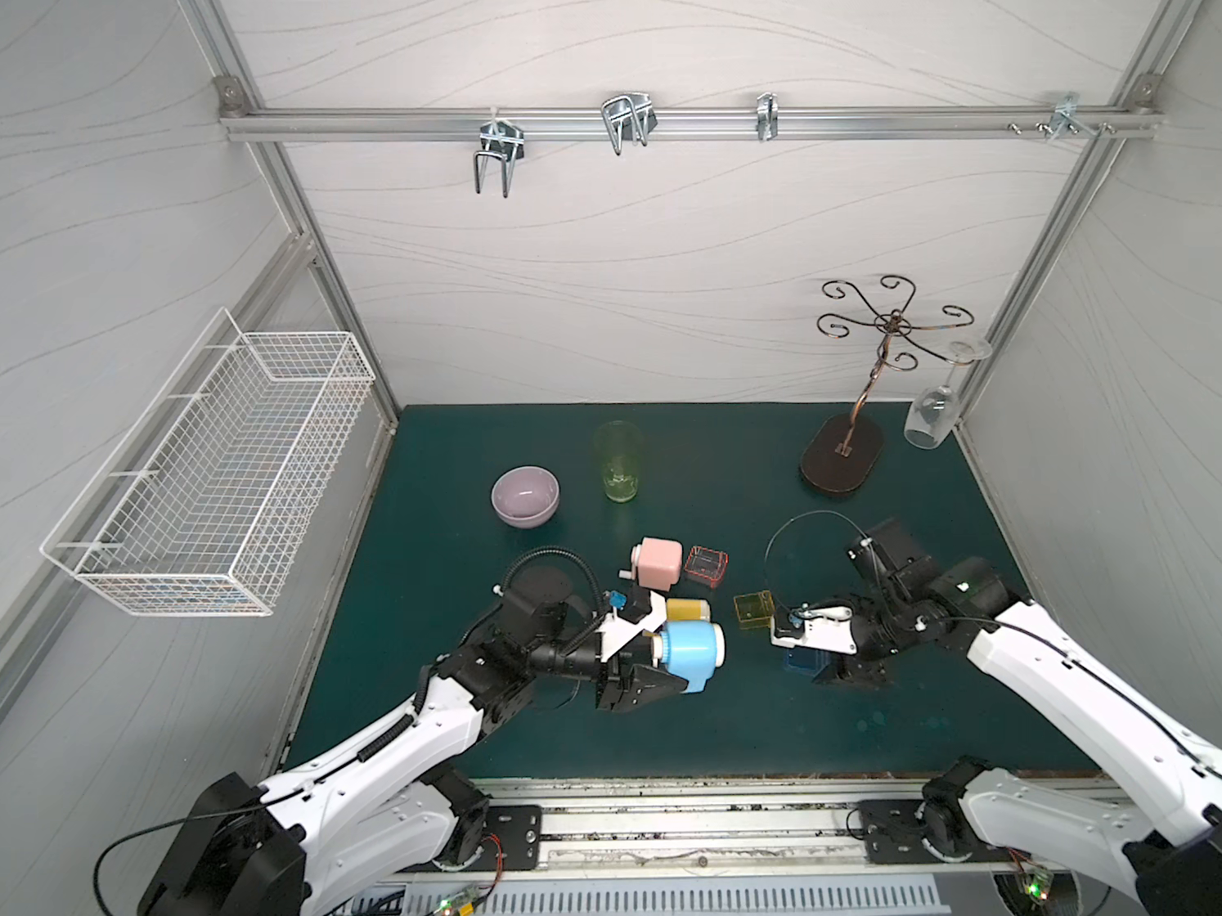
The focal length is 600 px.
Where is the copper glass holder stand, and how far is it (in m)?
(846, 450), 1.144 m
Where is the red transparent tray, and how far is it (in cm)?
(708, 570), 99.5 cm
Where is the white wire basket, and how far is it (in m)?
(247, 440), 0.756 m
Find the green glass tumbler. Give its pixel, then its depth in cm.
(617, 441), 100.9 cm
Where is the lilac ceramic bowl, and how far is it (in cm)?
(527, 496), 104.7 cm
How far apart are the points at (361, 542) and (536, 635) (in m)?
0.556
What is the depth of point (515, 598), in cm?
61.1
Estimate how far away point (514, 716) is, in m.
0.612
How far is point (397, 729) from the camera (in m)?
0.511
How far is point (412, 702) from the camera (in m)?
0.543
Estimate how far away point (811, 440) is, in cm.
115.8
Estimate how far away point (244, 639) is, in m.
0.822
